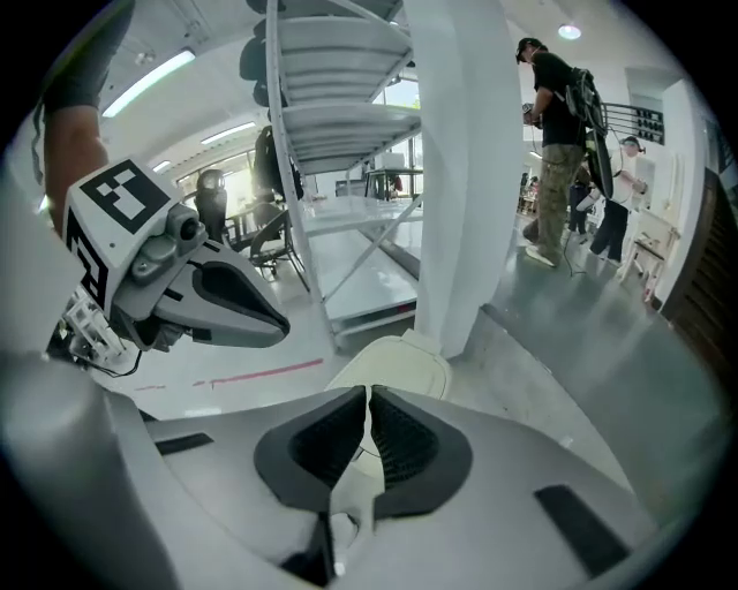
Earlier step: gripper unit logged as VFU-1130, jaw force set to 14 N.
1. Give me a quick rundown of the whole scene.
It's a bright indoor workspace seen through a fisheye lens, with grey gripper jaws in the foreground and a second device carrying black-and-white markers at the left. A metal shelving rack and a white pillar stand in the middle, with chairs behind the rack. On the right, a person in a black top and camo trousers stands on the grey floor, with more people further back.
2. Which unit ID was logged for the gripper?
VFU-1130
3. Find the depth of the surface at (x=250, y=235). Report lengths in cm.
159.0
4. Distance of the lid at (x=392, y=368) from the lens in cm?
34.6
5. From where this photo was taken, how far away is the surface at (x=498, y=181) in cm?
36.6
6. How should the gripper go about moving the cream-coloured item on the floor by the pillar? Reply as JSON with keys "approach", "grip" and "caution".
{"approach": "come in slowly from the open side, away from the pillar", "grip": "pinch the rim between both jaws with light force", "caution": "keep clear of the pillar and the shelf frame while lifting"}
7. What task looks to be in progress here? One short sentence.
Someone seems to be using a pair of grippers to handle items near the shelving rack, though the exact goal isn't clear.
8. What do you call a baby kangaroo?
A baby kangaroo is called a joey.
